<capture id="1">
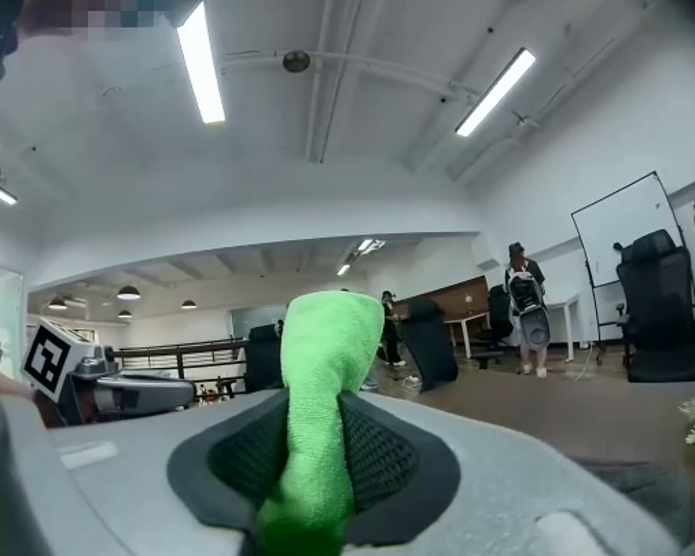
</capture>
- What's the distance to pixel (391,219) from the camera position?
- 2.87 m
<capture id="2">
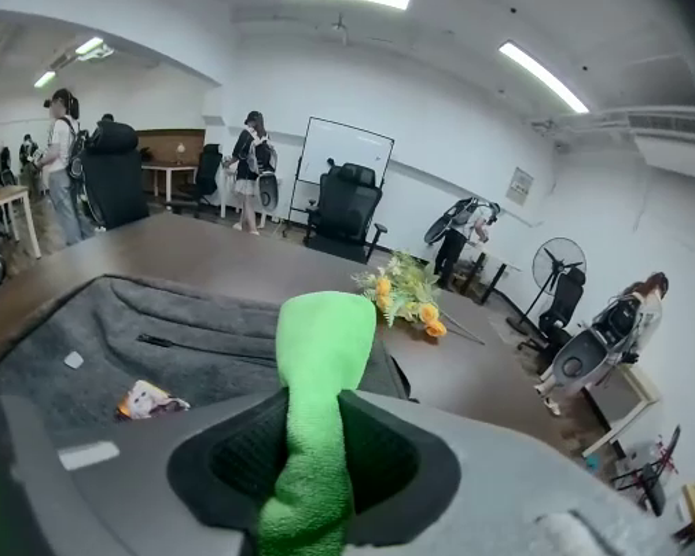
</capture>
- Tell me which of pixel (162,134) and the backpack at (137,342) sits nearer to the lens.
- the backpack at (137,342)
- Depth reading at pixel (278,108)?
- 2.54 m
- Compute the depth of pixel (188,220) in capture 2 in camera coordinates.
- 0.59 m
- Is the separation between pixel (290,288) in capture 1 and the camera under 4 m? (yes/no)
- no
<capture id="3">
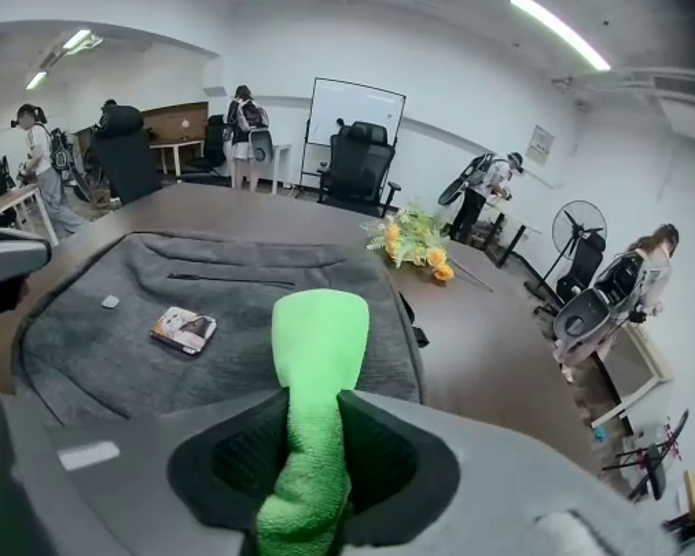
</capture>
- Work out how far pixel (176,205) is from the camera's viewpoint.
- 0.47 m
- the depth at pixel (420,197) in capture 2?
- 3.15 m
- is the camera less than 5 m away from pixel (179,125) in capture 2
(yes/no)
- yes
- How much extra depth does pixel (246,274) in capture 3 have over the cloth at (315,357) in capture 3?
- 0.13 m
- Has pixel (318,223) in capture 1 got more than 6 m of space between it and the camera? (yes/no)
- no
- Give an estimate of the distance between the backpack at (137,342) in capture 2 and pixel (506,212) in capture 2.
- 4.37 m
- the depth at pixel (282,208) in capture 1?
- 2.47 m
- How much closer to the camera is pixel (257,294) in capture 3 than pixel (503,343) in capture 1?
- 2.88 m
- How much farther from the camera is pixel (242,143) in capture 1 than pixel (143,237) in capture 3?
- 2.08 m
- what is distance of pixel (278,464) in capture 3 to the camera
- 0.08 m
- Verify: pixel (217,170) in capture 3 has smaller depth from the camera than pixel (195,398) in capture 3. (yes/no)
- no
